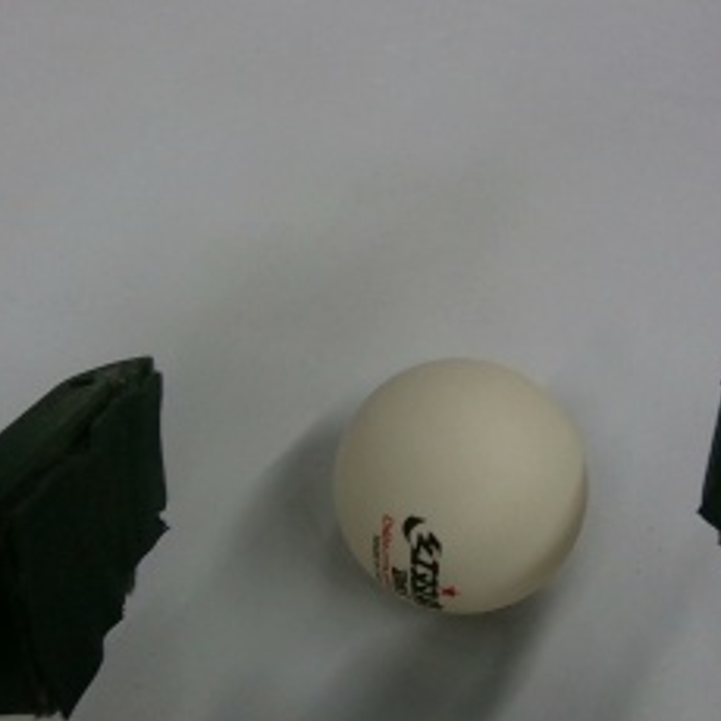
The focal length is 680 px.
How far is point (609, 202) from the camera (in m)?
0.177
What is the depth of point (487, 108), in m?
0.190
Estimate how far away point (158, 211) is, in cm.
15.5
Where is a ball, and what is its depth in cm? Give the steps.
Pixel: (459, 493)
Opposite edges: (404, 598), (516, 373)
Size in pixels = √((516 - 404)² + (598 - 373)²) = 251 px
Real size ≈ 3.7 cm
Depth = focal length · real size / size in pixels = 680 · 3.7 / 251 = 10.0 cm
